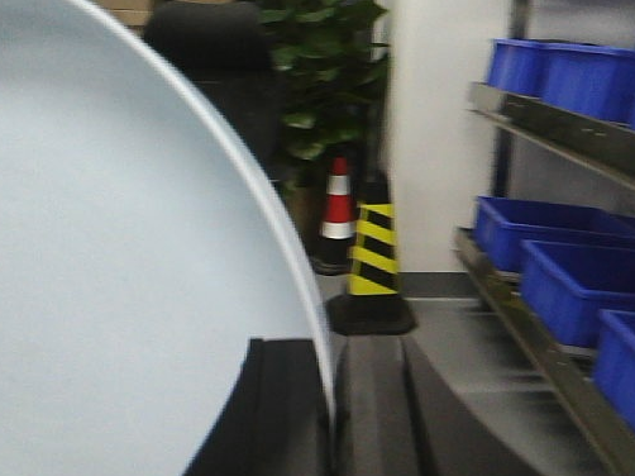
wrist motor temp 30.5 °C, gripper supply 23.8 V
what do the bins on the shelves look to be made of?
They look like plastic.

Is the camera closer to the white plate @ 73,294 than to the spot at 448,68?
Yes.

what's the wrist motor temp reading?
30.5 °C

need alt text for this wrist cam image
Wrist-camera view of a pale rounded object close to the lens, with cones and shelved blue bins in the background.

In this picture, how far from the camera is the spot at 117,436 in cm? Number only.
15.2

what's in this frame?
A large, smooth pale curved object fills the left side up close, with dark gripper fingers at the bottom, two traffic cones and a leafy plant behind, and blue bins on shelving at right.

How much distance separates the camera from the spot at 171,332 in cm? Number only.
14.6

